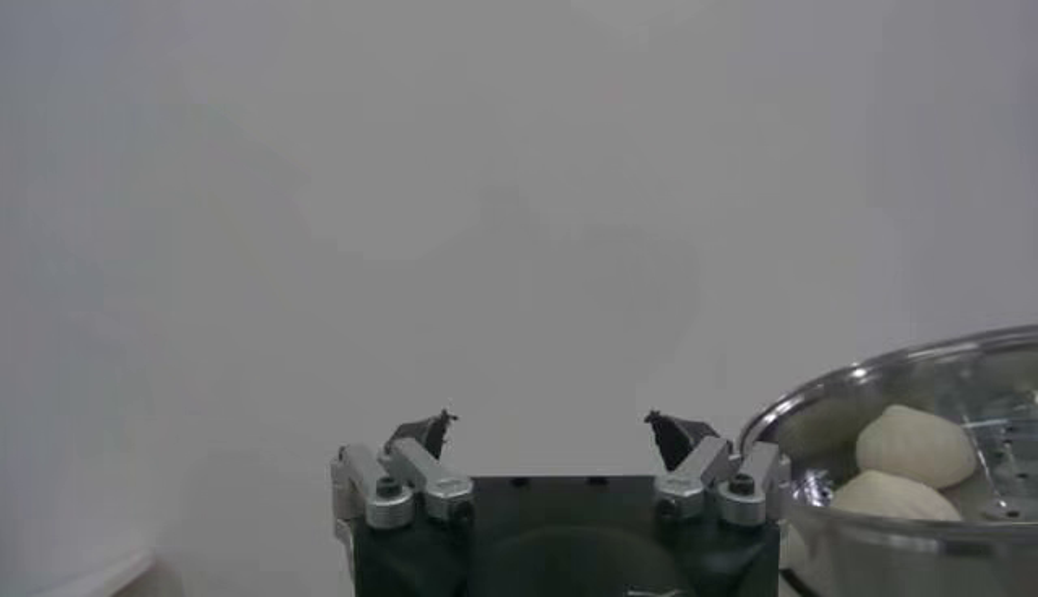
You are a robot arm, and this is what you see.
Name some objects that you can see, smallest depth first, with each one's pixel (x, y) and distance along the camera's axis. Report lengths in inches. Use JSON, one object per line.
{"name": "white steamed bun", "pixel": [873, 492], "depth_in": 13.2}
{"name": "white steamed bun", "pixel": [926, 448], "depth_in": 15.6}
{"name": "metal steamer pot", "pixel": [986, 383], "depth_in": 16.8}

